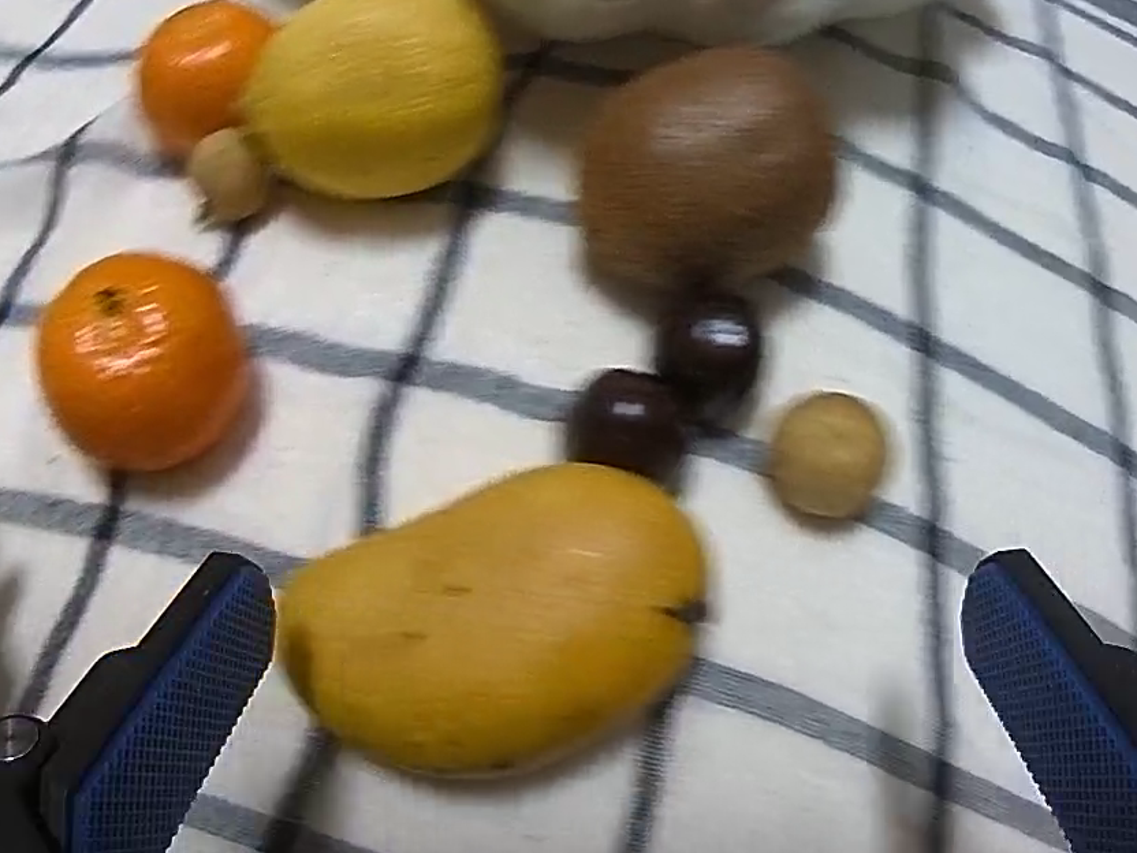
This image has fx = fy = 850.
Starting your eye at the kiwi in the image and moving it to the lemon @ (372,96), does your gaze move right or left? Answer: left
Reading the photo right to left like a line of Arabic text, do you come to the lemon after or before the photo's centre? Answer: after
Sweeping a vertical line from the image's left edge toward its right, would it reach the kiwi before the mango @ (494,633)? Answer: no
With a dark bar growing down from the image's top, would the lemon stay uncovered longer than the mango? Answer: no
